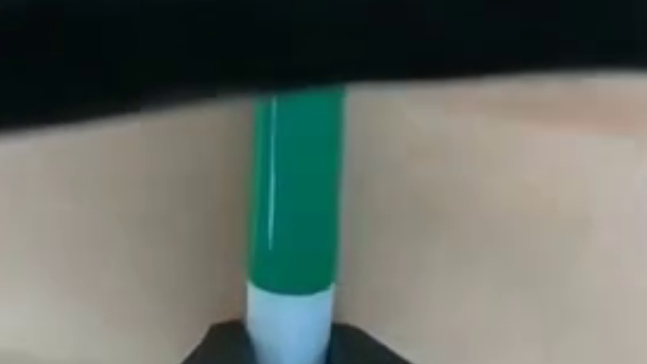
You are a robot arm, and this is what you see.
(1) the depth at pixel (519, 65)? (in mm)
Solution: 103 mm
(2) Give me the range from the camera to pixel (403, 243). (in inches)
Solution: 4.2 in
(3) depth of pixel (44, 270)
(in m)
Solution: 0.101 m
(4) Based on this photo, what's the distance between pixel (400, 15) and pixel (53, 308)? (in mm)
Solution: 61 mm
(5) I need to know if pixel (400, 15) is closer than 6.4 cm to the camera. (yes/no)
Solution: No
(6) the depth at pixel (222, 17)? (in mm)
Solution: 96 mm
